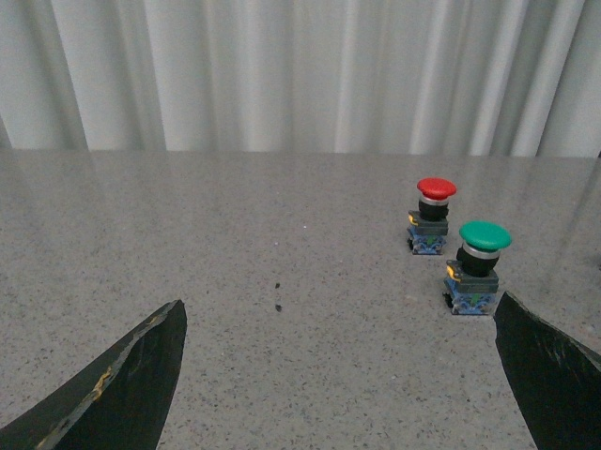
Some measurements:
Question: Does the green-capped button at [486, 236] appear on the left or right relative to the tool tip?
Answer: right

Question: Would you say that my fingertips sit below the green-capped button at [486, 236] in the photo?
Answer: yes

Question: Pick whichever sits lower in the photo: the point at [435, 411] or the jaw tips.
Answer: the point at [435, 411]

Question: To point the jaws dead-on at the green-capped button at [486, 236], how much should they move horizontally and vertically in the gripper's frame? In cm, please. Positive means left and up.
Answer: -13.8, -8.1

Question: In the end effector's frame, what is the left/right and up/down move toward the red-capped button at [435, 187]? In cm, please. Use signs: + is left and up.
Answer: -12.7, -8.1

